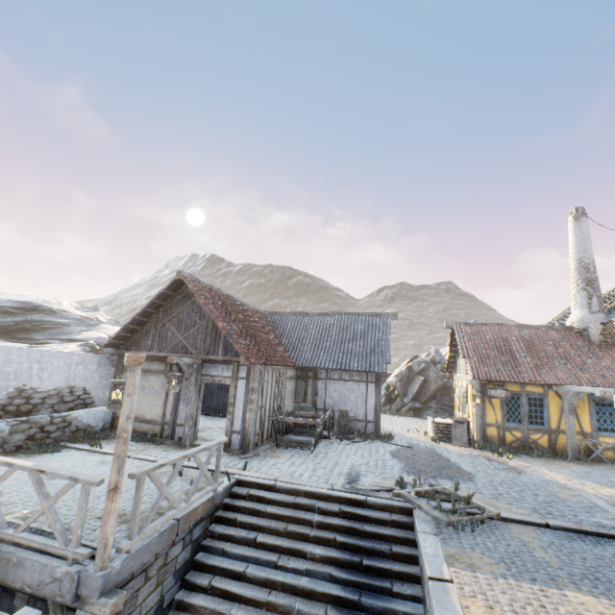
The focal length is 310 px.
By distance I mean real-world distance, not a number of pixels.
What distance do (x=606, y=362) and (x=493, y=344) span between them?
4359mm

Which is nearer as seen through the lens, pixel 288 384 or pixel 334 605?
pixel 334 605

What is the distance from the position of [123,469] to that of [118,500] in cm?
41

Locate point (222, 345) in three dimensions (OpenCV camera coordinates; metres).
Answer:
(-2.98, 1.33, 10.77)

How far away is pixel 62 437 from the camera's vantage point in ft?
33.0

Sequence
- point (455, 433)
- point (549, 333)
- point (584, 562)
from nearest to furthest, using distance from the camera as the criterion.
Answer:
point (584, 562)
point (455, 433)
point (549, 333)

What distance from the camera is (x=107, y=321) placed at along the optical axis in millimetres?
25422

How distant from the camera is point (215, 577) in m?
6.14

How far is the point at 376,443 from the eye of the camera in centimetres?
1295

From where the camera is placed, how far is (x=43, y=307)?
2241 centimetres

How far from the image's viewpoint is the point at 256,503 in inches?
294

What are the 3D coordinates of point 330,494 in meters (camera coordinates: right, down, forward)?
(0.54, 4.49, 7.39)

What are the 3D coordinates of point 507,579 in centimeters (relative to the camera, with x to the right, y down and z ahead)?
(308, 418, 472)

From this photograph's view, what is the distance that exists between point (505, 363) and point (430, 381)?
8.92 meters

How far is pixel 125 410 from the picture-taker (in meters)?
4.61

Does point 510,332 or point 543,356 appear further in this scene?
point 510,332

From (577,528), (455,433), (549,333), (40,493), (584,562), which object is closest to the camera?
(40,493)

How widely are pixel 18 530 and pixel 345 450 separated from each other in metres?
9.22

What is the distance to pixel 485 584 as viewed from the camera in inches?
180

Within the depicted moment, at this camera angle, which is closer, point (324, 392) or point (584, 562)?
point (584, 562)

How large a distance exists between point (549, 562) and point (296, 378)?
1127 cm

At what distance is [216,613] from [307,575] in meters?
1.75

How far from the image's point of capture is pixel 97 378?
37.9 ft
